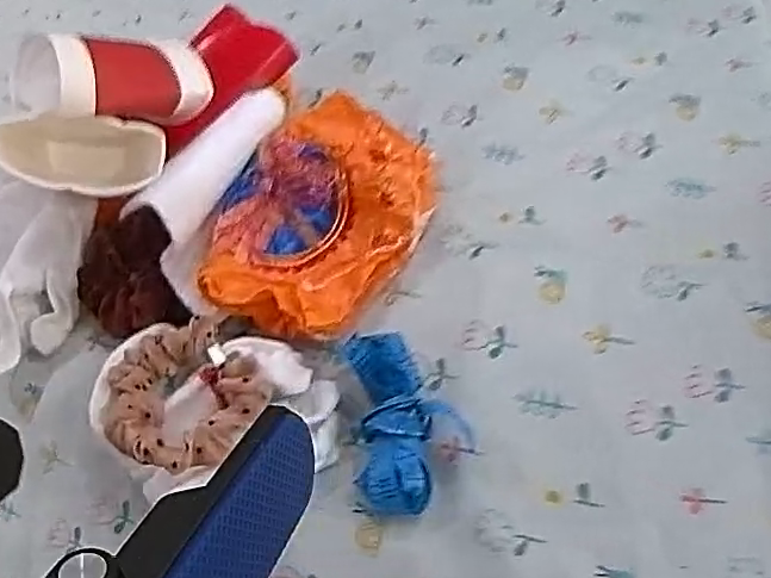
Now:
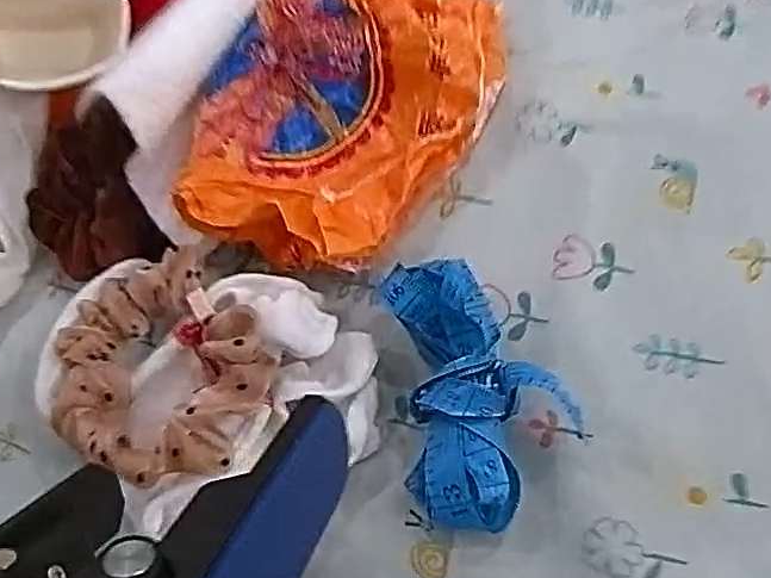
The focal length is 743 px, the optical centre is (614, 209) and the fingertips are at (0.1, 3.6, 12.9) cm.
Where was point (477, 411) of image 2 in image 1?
[404, 430]
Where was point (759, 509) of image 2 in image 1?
[598, 508]
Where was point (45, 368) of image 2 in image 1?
[98, 395]
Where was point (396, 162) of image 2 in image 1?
[355, 265]
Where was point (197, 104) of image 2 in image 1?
[214, 216]
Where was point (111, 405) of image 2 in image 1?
[150, 420]
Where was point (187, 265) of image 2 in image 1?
[207, 328]
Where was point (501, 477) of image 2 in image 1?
[418, 474]
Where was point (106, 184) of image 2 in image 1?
[141, 268]
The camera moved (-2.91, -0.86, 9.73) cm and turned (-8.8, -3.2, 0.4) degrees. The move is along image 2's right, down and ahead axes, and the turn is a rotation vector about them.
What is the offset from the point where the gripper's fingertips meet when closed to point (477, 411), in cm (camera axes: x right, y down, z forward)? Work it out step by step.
Same point in image 1: (404, 430)
Lens distortion: too large to triangulate
Estimated depth ≈ 18.1 cm
Right of the camera ≈ -3.5 cm
Down from the camera ≈ 5.1 cm
Offset = (right, down, depth) - fingertips = (-3.5, 5.1, 18.1) - (0.1, 3.6, 12.9) = (-3.6, 1.5, 5.2) cm
Between the fingers? no
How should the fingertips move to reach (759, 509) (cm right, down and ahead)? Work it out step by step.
Same point in image 1: (598, 508)
Lens distortion: large, but it mostly cancels out here
Without the rotation = (598, 508) rotated by (8.8, 3.2, -0.4) degrees = (641, 382)
Shift in y = 382 - 509 = -127 px
Pixels from centre = 382 - 209 = 173 px
Depth = (focal length × move down - pixels from centre × move ahead) / shift = (743 × (-0.86) - 173 × 9.73) / (-127) = (-638.98 - 1683.29) / (-127) = -2322.27 / (-127) = 18.3 cm
Right of the camera ≈ 3.9 cm
Down from the camera ≈ 8.0 cm
Offset = (right, down, depth) - fingertips = (3.9, 8.0, 18.3) - (0.1, 3.6, 12.9) = (3.8, 4.4, 5.4) cm
Between the fingers? no
